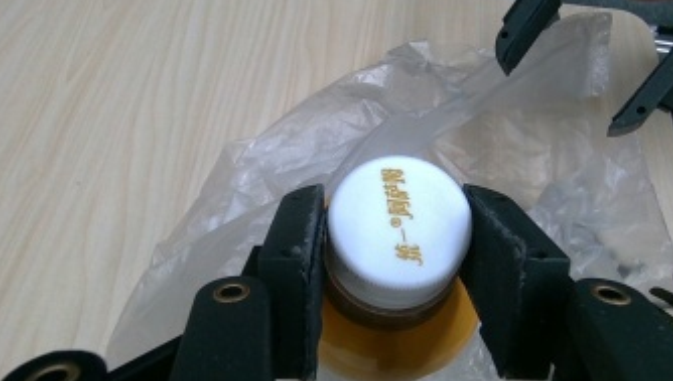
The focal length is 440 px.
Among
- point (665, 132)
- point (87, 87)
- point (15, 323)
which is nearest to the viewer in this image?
point (15, 323)

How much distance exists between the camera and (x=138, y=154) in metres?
0.29

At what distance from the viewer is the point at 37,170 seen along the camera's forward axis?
290 millimetres

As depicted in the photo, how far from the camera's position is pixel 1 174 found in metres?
0.29

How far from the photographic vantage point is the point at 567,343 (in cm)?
7.1

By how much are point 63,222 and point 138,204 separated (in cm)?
4.5

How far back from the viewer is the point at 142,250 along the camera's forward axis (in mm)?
263

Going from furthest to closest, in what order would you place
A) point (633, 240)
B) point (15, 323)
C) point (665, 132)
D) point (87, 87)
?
1. point (87, 87)
2. point (665, 132)
3. point (15, 323)
4. point (633, 240)

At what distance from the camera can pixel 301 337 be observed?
7.7 cm

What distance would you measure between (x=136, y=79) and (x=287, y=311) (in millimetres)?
298

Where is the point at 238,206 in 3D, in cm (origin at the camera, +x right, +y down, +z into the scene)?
(-5.2, 0.9, 23.6)

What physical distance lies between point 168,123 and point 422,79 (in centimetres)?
17.3

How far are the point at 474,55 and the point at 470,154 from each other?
7.7 centimetres

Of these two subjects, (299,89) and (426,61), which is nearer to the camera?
(426,61)

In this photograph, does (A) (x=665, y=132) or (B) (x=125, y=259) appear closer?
(B) (x=125, y=259)

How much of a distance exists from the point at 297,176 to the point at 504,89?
0.501 ft

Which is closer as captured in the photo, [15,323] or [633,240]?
[633,240]

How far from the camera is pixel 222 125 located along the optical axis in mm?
302

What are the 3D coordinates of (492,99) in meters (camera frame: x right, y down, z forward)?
(0.105, -0.061, 0.290)

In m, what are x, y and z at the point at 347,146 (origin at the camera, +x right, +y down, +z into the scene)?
(0.006, -0.025, 0.247)

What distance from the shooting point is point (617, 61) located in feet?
1.04

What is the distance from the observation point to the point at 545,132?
281 mm

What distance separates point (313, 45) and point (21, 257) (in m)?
0.23
